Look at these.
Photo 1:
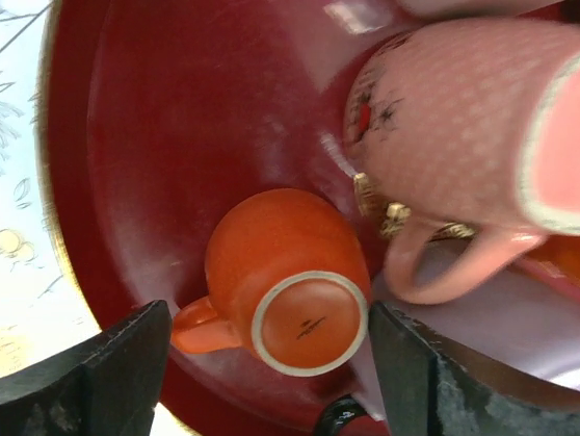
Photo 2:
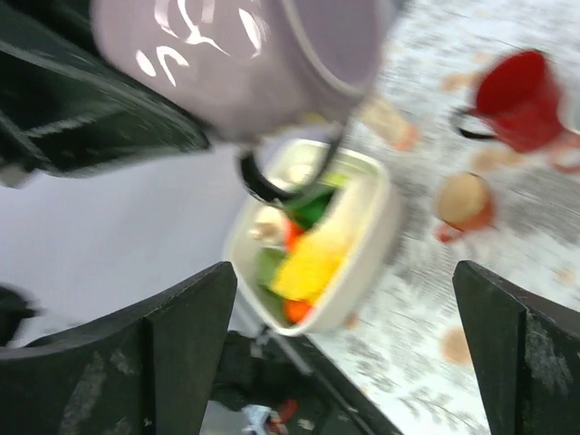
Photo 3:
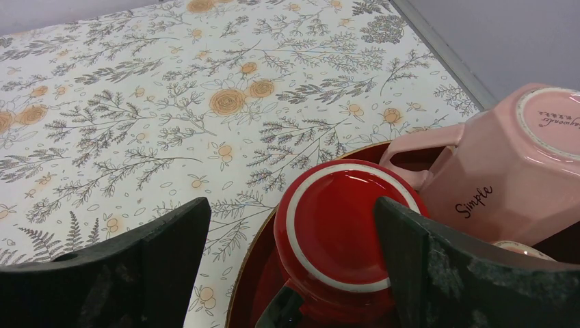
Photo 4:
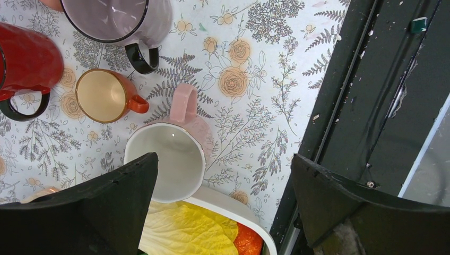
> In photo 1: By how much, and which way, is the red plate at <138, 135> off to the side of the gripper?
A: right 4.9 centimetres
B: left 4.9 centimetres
B
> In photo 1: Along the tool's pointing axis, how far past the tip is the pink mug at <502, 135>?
0.7 centimetres.
